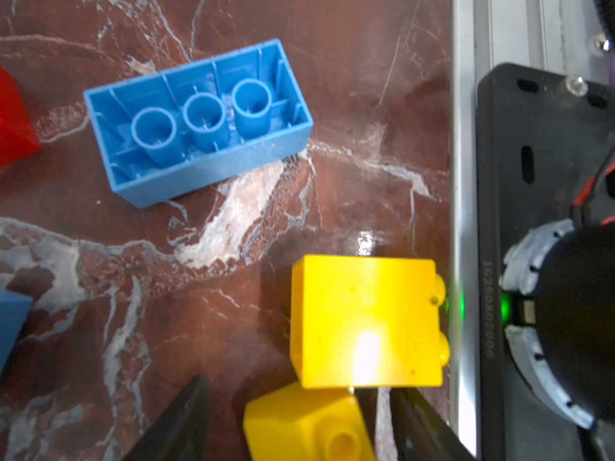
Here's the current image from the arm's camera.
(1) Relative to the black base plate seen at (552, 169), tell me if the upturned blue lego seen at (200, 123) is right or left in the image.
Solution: left
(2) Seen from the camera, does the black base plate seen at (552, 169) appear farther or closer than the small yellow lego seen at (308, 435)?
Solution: farther
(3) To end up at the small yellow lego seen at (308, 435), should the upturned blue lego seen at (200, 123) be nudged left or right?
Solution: right
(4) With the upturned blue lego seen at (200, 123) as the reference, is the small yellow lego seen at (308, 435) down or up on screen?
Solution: down
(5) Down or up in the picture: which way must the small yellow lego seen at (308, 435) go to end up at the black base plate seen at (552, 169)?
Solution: up
